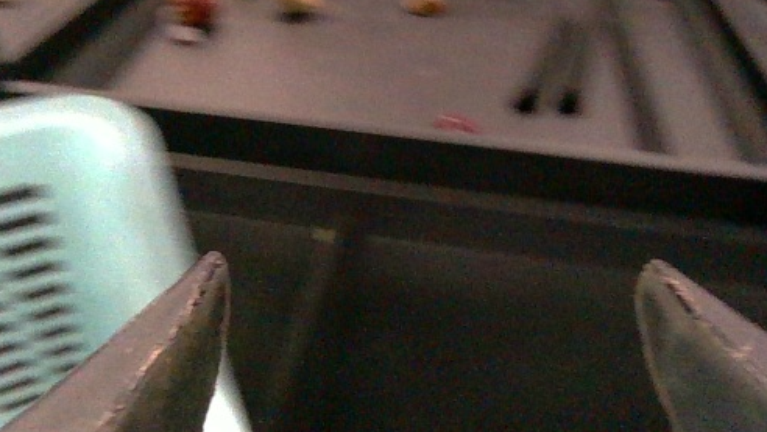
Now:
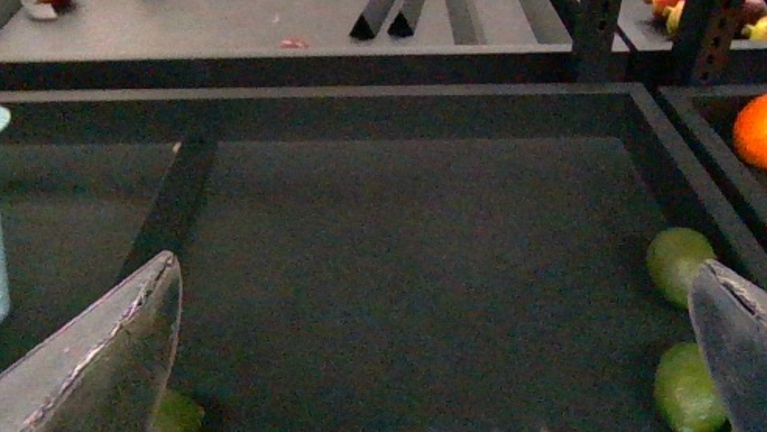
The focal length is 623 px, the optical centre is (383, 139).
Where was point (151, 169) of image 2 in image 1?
[298, 263]
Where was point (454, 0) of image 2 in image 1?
[630, 75]
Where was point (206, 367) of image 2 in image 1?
out of view
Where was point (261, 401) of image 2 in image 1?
out of view
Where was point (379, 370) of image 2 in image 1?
out of view
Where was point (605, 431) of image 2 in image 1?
out of view
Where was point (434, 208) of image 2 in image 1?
[621, 374]
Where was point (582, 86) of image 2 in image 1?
out of view
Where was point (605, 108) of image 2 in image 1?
out of view
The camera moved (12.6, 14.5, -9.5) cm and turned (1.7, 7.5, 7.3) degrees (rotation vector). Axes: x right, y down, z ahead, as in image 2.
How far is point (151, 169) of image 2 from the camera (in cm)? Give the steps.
Match in image 1: (298, 263)
Lens distortion: small
Corrected for the turn = (298, 263) rotated by (-1.7, -7.5, -7.3) degrees = (231, 301)
Disparity in y = 301 - 169 = 132 px
Pixels from centre = 301 - 139 = 162 px
Depth = (focal length * move down - pixels from centre * move ahead) / disparity = (623 * 14.5 - 162 * (-9.5)) / 132 = (9033.5 - (-1539)) / 132 = 10572.5 / 132 = 80.1 cm
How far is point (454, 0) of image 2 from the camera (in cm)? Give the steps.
Match in image 1: (630, 75)
Lens distortion: small
Corrected for the turn = (630, 75) rotated by (-1.7, -7.5, -7.3) degrees = (531, 71)
Disparity in x = 531 - 454 = 77 px
Pixels from centre = 531 - 383 = 148 px
Depth = (focal length * move right - pixels from centre * move ahead) / disparity = (623 * 12.6 - 148 * (-9.5)) / 77 = (7849.8 - (-1406)) / 77 = 9255.8 / 77 = 120.2 cm
